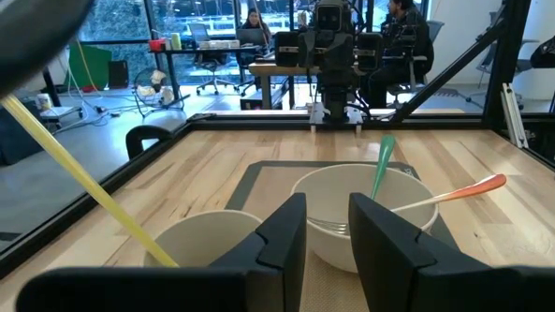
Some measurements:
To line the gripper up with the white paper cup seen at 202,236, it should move 86 mm left and 82 mm down.
